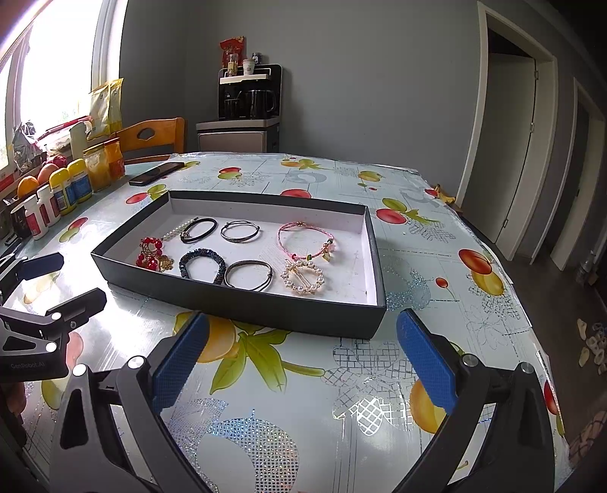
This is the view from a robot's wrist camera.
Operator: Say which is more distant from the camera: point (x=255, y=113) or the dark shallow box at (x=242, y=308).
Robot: Point (x=255, y=113).
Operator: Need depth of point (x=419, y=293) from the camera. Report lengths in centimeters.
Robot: ~22.0 centimeters.
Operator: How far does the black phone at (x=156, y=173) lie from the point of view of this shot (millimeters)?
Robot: ~499 millimeters.
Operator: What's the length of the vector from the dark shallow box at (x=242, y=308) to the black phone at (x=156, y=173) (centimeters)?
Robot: ~52.6 centimeters.
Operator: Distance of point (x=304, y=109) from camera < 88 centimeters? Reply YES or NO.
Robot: NO.
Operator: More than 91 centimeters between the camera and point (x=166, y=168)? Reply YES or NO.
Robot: NO.
